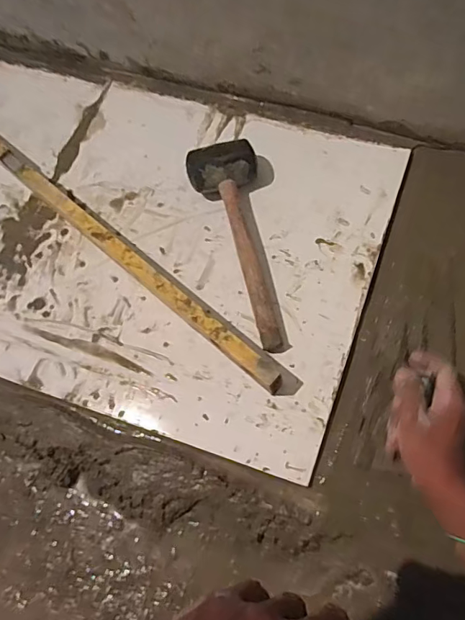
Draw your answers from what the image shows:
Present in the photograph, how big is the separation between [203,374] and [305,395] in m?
0.131

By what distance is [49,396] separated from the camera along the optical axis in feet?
2.028

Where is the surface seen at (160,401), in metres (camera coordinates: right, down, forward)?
(-0.088, 0.115, 0.589)

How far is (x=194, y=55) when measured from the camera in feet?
2.283

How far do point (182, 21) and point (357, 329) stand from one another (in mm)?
477

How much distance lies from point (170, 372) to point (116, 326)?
10.1 centimetres

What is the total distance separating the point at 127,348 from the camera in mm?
624

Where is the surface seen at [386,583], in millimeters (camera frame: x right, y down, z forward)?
(172, 307, 494)

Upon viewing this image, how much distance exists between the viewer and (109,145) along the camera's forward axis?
2.466 ft

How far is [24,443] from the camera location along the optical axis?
24.50 inches

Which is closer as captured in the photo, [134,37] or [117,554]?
[117,554]

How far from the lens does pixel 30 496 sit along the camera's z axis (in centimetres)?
61.7

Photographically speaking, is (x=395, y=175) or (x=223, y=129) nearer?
(x=395, y=175)

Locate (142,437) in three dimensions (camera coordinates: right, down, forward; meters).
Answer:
(-0.109, 0.157, 0.581)

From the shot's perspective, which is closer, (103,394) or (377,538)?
(377,538)

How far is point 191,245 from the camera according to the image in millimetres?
663

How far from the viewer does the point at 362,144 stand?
2.230 feet

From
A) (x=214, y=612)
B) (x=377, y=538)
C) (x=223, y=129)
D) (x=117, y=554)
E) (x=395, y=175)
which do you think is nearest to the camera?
(x=214, y=612)

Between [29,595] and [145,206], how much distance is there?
0.520m

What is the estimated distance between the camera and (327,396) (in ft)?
1.819

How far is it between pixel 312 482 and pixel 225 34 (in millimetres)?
590

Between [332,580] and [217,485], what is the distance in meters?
0.170

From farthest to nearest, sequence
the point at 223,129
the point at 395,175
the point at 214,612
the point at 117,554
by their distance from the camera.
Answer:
the point at 223,129 → the point at 395,175 → the point at 117,554 → the point at 214,612
